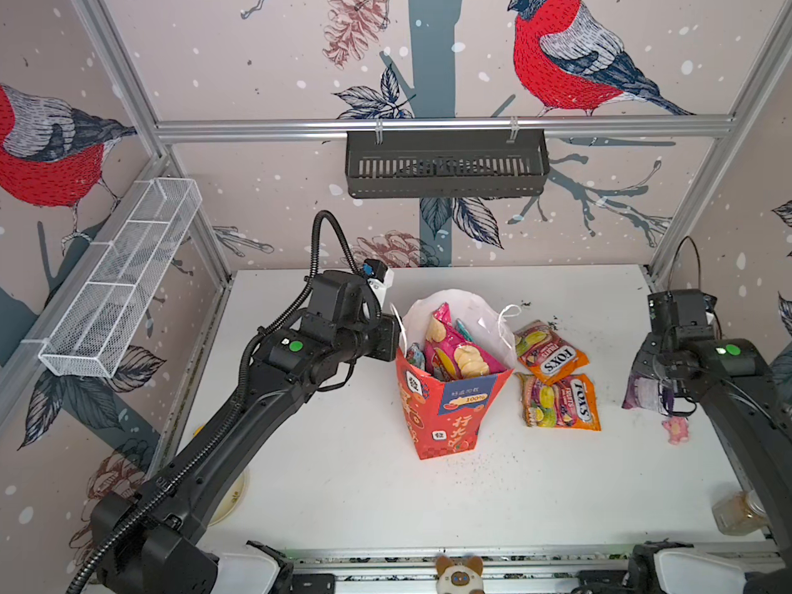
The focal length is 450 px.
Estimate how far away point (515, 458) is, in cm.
90.6
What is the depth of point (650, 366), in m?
0.70
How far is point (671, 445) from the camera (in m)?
0.92
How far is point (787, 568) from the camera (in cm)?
40.4
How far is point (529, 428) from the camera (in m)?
0.93
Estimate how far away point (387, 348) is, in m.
0.68
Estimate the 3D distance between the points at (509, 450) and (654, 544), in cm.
29.7
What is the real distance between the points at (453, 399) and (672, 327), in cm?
33.6
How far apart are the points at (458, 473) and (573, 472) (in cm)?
22.7
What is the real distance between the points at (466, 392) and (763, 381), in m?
0.39
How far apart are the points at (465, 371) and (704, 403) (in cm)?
37.2
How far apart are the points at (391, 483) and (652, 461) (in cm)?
51.8
